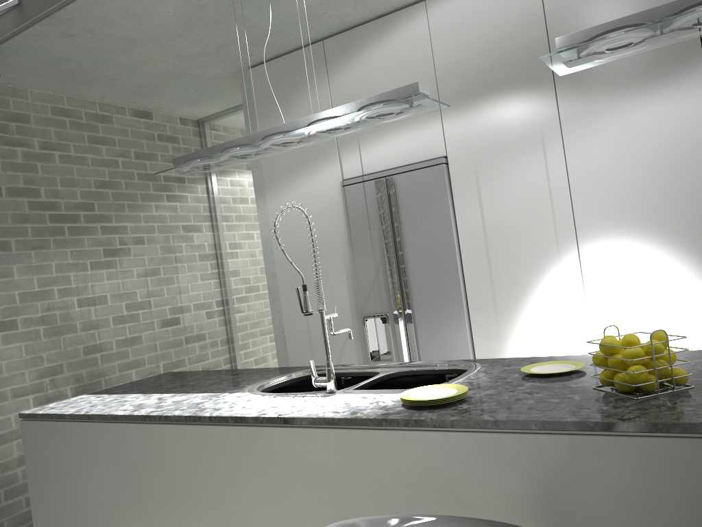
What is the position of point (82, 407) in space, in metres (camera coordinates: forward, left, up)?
(2.74, 1.21, -0.65)

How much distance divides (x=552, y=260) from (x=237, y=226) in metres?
2.99

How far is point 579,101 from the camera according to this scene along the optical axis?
10.6ft

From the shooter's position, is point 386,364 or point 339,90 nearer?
point 386,364

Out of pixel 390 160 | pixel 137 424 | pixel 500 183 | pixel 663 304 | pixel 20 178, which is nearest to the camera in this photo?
pixel 137 424

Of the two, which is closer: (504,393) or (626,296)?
(504,393)

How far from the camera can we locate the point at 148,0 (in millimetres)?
3241

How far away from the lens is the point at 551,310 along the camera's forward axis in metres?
3.39

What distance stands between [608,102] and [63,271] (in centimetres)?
368

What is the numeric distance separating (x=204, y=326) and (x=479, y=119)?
10.1ft

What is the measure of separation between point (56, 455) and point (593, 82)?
319cm

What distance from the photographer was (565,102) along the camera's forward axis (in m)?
3.28

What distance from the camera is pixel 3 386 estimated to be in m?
3.88

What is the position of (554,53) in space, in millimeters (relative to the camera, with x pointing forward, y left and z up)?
(2005, -672, 693)

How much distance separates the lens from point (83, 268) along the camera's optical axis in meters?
4.45

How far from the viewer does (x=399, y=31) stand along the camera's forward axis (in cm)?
378

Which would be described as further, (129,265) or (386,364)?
(129,265)

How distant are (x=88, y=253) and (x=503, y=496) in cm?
378

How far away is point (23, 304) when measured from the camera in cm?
404

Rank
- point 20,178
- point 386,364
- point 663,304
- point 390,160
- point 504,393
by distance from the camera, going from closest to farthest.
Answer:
point 504,393, point 386,364, point 663,304, point 390,160, point 20,178

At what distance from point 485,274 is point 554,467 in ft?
6.91

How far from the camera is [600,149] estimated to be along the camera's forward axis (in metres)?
3.21

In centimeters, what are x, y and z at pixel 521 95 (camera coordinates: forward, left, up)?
(340, -95, 94)
